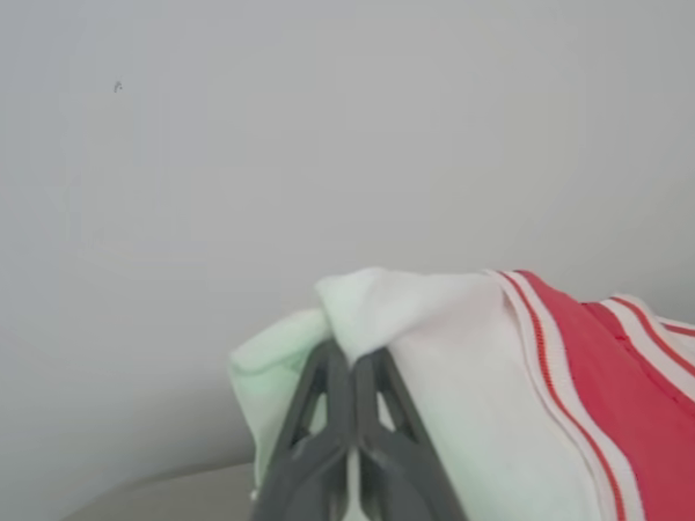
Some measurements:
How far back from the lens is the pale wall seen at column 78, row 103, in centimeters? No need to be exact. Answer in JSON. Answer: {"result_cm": 37}
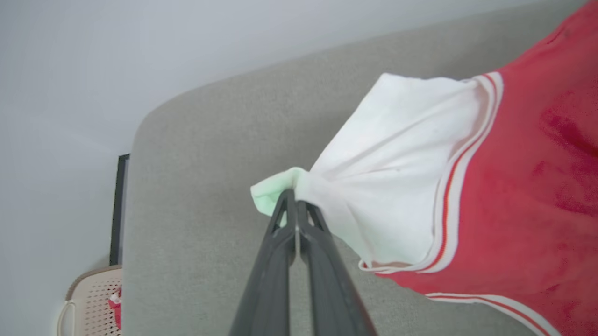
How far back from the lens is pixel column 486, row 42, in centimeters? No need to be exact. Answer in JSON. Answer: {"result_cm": 29}
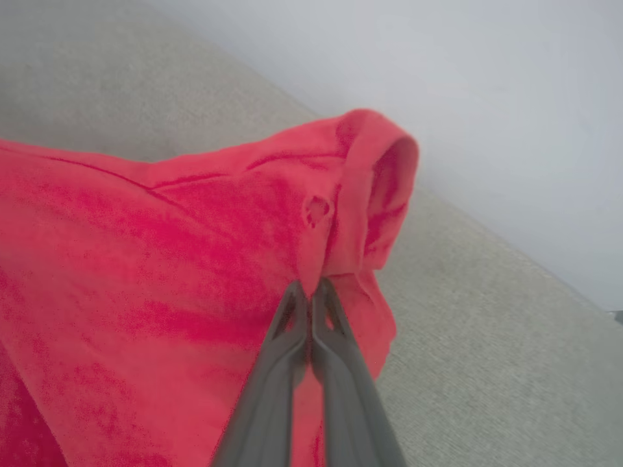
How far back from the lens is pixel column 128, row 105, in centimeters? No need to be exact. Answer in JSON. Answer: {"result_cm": 25}
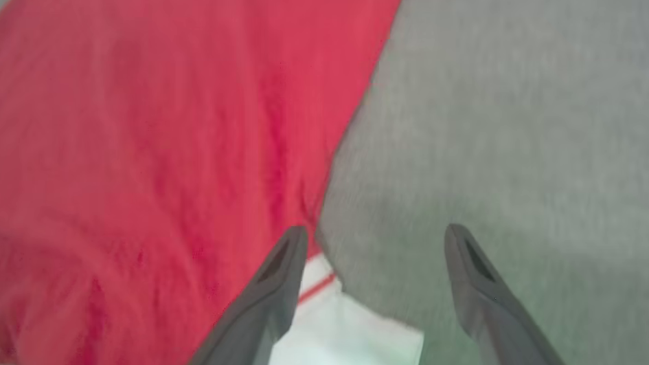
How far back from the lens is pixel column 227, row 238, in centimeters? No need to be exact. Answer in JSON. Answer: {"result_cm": 18}
